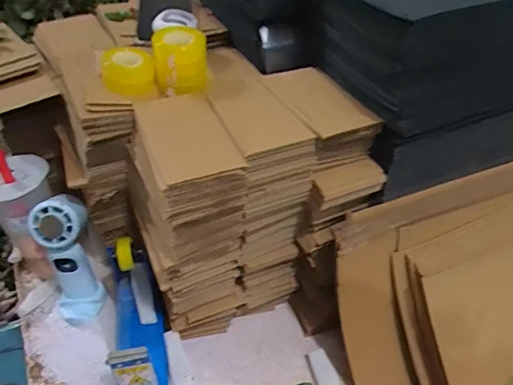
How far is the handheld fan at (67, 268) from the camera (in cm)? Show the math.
Endpoints: (47, 199), (93, 320)
Physical span ≈ 17.4 cm
Span in the image = √((93 − 47)² + (320 − 199)²) = 129 px
Focal length ≈ 440 px
Depth = focal length × physical span ÷ span in the image = 440 × 17.4 ÷ 129 = 59.3 cm
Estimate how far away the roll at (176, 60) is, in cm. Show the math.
Endpoints: (179, 25), (179, 95)
Physical span ≈ 8.5 cm
Span in the image = 95 − 25 = 70 px
Depth = focal length × physical span ÷ span in the image = 440 × 8.5 ÷ 70 = 53.4 cm
